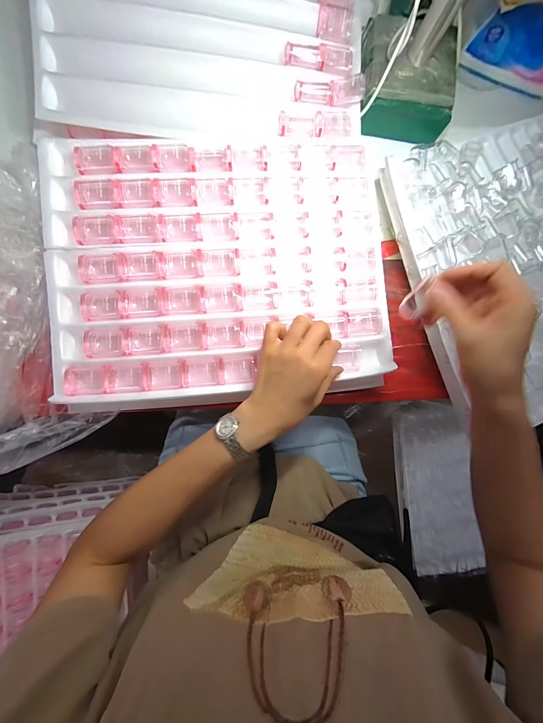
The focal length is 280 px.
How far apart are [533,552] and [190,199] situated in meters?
0.506

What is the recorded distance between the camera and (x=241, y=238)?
13.04 inches

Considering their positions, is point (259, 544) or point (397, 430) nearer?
point (259, 544)

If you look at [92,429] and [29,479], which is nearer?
[92,429]

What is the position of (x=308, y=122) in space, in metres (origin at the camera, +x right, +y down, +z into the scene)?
(0.048, -0.309, 0.359)

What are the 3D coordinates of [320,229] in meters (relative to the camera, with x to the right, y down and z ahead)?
(0.060, -0.161, 0.338)

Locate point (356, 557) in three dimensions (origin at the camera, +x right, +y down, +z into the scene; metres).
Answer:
(0.092, 0.213, 0.301)

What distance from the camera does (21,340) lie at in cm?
31.1

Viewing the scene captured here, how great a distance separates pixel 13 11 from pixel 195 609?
732 mm

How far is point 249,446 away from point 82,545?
18.4 centimetres

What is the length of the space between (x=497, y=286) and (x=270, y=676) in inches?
12.72

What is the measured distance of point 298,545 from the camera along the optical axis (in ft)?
0.968

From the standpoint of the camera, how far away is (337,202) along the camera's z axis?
34.4cm

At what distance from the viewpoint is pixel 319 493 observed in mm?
370

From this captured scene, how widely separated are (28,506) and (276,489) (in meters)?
0.504

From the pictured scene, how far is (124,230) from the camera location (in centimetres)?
31.9

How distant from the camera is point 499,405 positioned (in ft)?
0.783

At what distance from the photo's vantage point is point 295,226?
0.337 m

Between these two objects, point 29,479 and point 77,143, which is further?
point 29,479

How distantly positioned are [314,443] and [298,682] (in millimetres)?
280

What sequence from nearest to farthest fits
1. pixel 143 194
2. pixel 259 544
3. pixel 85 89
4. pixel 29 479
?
pixel 259 544 → pixel 143 194 → pixel 85 89 → pixel 29 479

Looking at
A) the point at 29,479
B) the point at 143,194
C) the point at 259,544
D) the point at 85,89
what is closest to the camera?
the point at 259,544

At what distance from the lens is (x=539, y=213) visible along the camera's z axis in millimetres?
383
